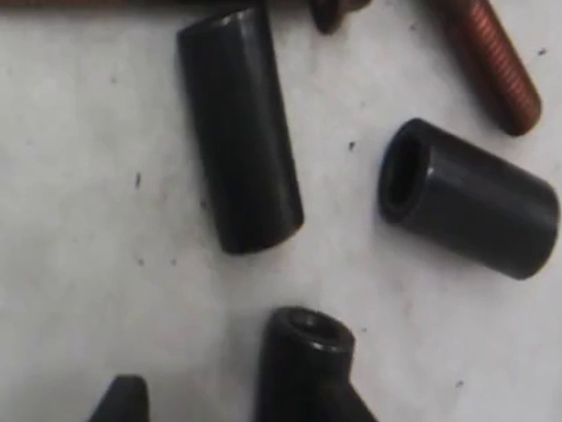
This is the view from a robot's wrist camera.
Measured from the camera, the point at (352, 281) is 0.130 m away.
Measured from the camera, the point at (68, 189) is 0.109 m away.
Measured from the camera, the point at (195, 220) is 0.117 m away.
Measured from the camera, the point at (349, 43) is 0.120 m away.
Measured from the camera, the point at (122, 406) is 0.103 m away.
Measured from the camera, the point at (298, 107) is 0.120 m away.
